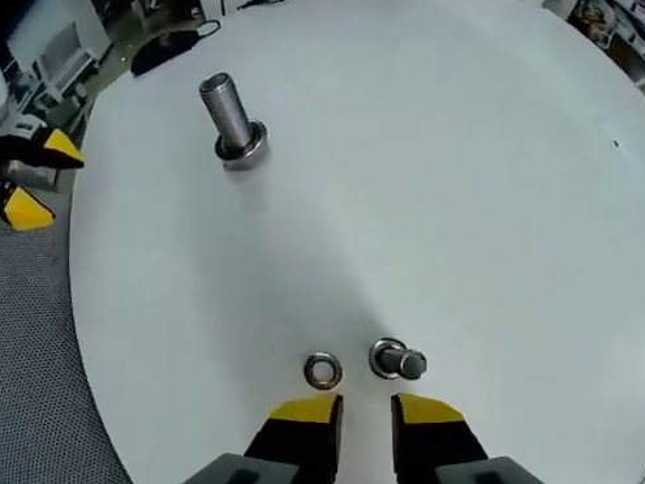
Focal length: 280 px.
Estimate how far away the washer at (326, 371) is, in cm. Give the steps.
True size ≈ 2.0 cm
Endpoints: (304, 371), (342, 371)
Size in the image = 342 - 304 = 38 px
Distance = focal length × true size / size in the image = 280 × 2.0 / 38 = 14.7 cm
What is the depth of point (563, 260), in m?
0.15
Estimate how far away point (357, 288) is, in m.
0.15
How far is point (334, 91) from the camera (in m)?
0.19
